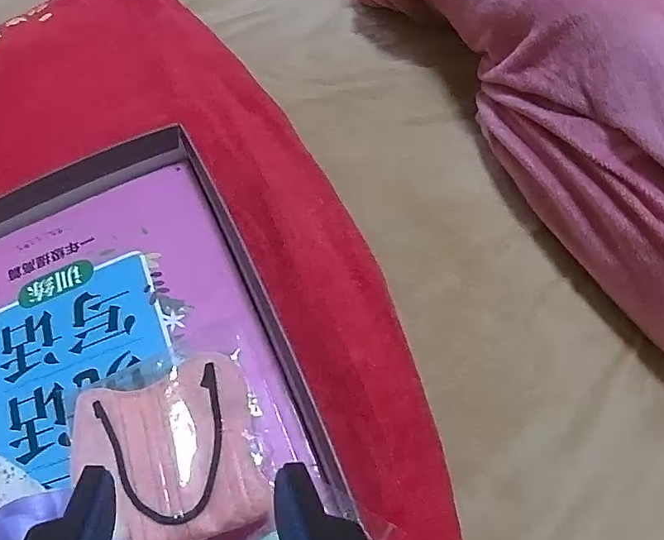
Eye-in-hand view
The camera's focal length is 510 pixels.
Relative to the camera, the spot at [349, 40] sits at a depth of 43.5 cm.
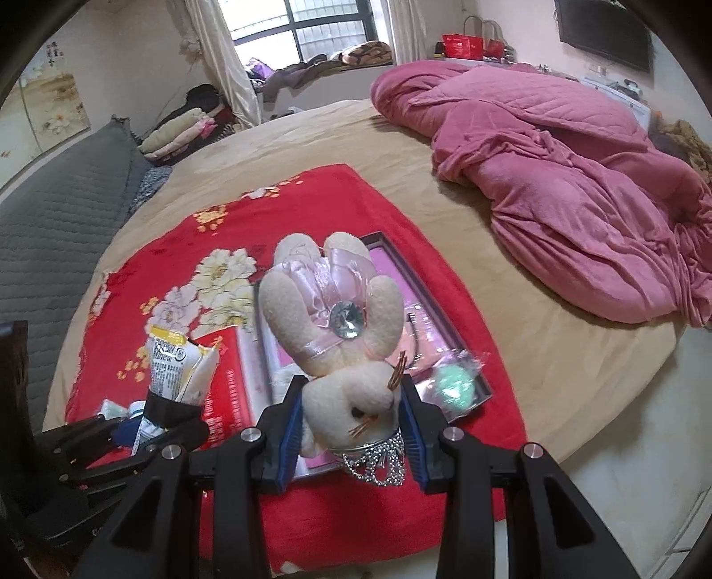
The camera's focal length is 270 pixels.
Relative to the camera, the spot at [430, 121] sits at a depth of 64.0 cm.
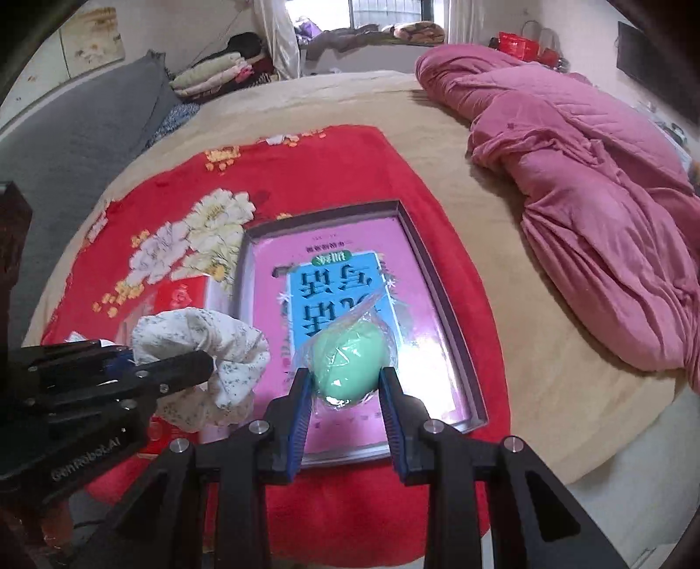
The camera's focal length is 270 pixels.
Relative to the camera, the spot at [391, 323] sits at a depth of 28.2 cm.
